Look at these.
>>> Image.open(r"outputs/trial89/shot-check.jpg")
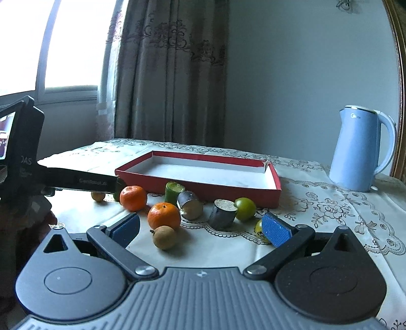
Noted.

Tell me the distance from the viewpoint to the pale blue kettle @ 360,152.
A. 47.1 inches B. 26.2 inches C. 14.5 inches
C
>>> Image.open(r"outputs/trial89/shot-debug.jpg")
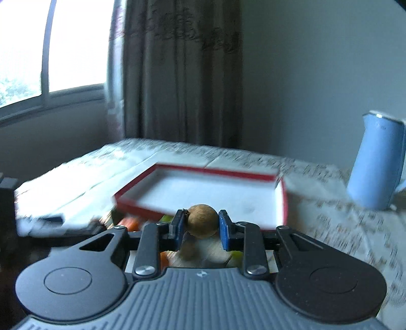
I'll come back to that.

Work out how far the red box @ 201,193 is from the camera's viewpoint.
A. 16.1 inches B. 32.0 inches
A
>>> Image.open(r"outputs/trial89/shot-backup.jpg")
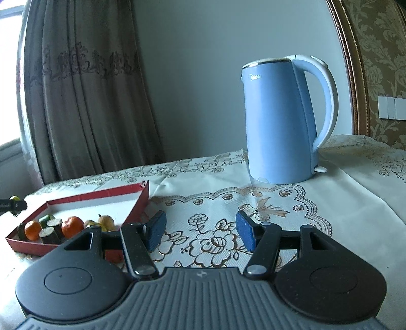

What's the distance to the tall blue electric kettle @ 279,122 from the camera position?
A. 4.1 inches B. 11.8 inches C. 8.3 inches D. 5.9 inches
B
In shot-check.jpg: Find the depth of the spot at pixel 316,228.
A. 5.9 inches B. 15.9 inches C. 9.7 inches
C
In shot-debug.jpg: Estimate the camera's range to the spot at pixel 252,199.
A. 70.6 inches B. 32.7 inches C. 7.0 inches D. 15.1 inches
D
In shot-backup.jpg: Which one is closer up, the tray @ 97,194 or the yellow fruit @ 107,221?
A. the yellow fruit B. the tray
A
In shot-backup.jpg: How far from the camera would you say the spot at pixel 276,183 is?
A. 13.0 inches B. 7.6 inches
A
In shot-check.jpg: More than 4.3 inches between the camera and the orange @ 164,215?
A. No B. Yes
B
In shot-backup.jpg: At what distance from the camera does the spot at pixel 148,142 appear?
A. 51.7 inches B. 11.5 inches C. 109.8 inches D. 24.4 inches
A
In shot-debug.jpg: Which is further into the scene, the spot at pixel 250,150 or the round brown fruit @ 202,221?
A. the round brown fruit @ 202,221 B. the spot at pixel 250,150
B
